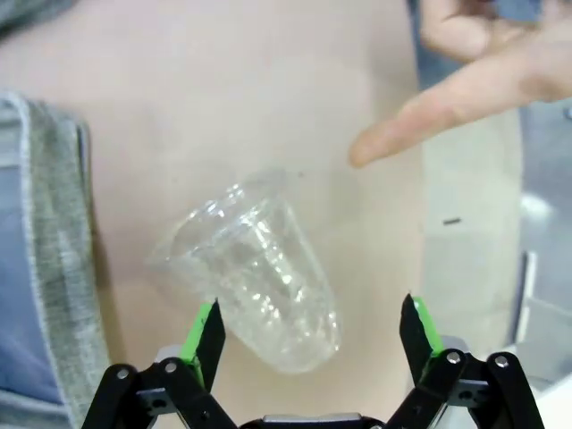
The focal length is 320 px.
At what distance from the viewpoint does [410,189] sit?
0.757ft

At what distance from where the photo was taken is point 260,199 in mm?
217

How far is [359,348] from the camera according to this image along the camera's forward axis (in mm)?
238

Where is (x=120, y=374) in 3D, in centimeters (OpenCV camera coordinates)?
(-5.3, 4.9, 8.5)

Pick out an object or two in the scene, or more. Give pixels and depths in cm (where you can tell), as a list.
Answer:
- clear plastic cup (254,273)
- bench (268,107): 21.2 cm

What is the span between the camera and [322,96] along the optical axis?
21.6cm

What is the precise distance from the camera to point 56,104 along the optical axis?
189 mm

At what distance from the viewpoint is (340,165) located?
222mm

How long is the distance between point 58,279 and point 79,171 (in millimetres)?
76

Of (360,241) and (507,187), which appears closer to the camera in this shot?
(360,241)

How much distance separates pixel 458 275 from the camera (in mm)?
1235

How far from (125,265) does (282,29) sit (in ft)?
0.662

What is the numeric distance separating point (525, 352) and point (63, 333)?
6.376 feet

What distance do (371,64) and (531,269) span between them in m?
1.644

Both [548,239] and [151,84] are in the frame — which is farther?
[548,239]

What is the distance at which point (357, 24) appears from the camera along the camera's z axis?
0.214 m

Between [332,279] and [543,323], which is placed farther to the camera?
[543,323]

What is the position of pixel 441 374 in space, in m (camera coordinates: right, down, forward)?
(0.045, 0.045, 0.081)
